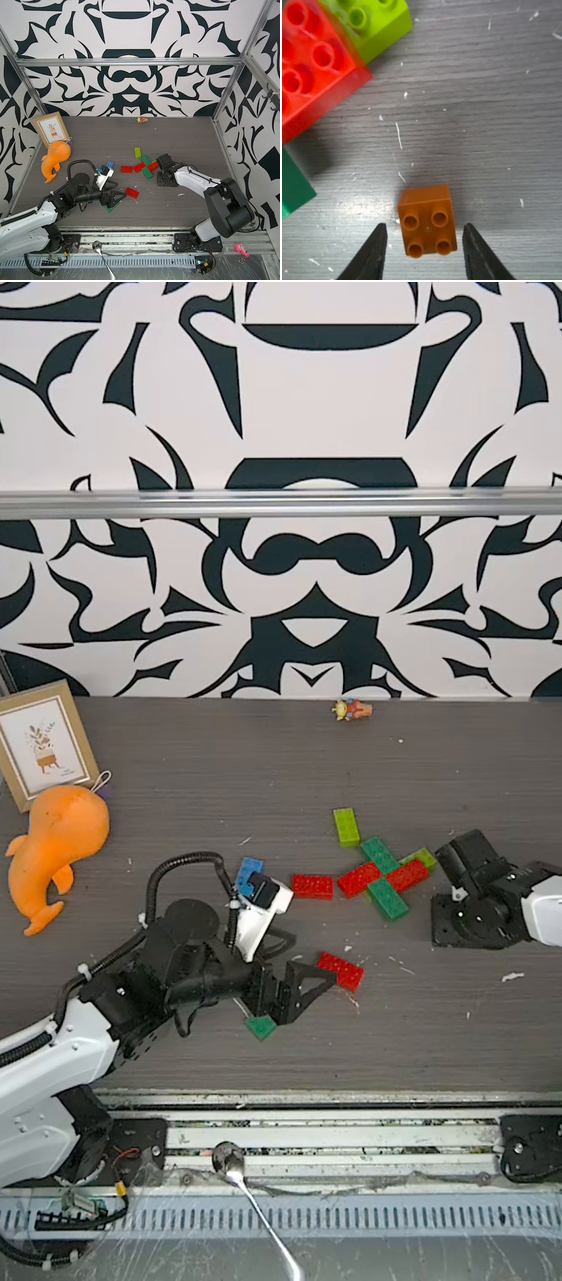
> you need to point at the orange brick at (427, 222) - up or down in your camera picture?
up
